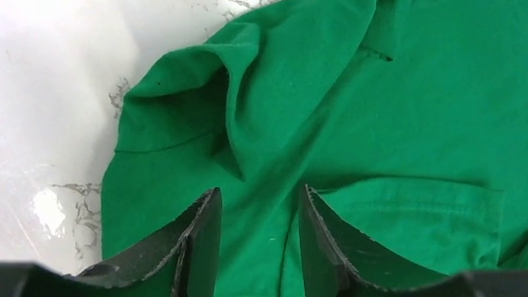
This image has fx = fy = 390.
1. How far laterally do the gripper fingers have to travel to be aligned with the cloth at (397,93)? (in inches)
3.3 right
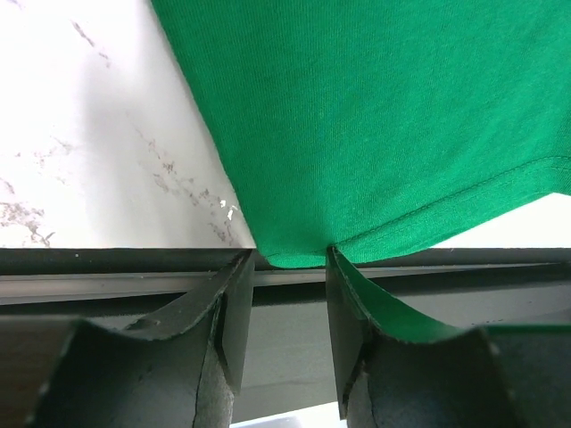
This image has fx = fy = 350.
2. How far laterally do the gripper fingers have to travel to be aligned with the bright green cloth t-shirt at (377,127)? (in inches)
1.2 right
